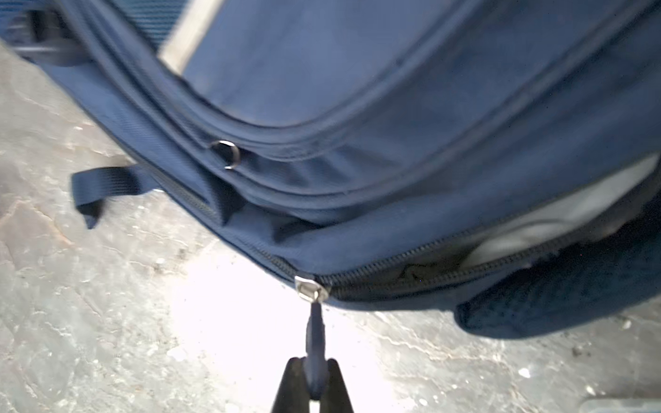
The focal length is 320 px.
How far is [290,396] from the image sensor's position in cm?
7.7

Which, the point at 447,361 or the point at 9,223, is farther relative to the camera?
the point at 9,223

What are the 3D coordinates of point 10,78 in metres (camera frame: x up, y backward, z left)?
(0.114, -0.279, 0.303)

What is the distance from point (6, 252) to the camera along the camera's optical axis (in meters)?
0.28

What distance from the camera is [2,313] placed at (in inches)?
10.84

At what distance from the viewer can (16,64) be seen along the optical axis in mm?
277

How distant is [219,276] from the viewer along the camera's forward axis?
0.21m

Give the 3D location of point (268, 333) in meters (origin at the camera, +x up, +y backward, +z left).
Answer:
(-0.075, -0.203, 0.040)

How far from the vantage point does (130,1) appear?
0.09 meters

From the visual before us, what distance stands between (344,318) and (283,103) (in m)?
0.14

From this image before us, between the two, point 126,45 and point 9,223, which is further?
point 9,223

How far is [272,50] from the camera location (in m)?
0.08

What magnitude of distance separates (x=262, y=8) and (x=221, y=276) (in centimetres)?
17.3

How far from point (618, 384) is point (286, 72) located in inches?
7.61

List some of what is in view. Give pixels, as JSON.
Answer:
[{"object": "zip slider", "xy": [310, 289]}]

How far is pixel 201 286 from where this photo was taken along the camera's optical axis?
0.713 feet

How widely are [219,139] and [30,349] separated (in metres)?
0.31

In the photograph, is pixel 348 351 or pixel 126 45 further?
pixel 348 351
